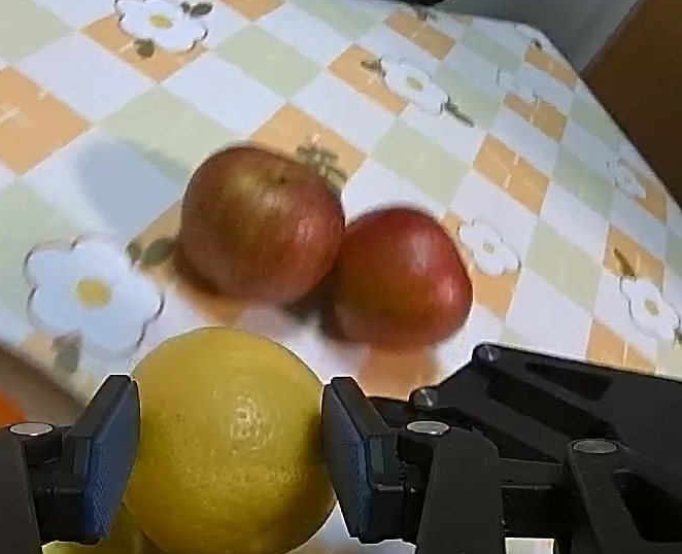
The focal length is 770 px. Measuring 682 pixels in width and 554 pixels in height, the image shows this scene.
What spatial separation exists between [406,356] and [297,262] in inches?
3.40

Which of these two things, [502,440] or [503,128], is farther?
[503,128]

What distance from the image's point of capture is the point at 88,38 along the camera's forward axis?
385 millimetres

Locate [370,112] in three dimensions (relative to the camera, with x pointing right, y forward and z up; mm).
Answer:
(19, 468, 100)

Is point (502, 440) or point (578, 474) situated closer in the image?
point (578, 474)

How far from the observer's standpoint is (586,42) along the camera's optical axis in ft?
4.794

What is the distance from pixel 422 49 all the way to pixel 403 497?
0.495 metres

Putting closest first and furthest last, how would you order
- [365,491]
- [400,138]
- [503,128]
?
[365,491]
[400,138]
[503,128]

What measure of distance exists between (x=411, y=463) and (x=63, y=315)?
20.1cm

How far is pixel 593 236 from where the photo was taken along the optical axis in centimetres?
50.8

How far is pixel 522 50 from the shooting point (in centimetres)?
66.8

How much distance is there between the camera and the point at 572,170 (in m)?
0.554

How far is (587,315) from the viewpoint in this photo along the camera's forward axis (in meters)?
0.448

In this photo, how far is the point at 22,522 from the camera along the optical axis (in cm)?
7.8

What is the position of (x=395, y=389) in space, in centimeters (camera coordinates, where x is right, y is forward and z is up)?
(2.4, 33.9, -5.0)

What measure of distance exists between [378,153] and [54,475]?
0.364 meters

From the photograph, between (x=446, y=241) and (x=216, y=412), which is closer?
(x=216, y=412)

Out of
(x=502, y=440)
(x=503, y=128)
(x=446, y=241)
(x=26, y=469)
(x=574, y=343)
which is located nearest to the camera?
(x=26, y=469)

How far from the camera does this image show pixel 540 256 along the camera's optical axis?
1.511 feet

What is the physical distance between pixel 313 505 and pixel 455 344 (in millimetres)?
227

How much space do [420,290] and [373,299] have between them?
2.0 cm

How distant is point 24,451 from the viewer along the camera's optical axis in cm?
9.9

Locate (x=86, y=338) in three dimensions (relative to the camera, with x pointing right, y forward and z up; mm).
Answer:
(-95, 277, -24)
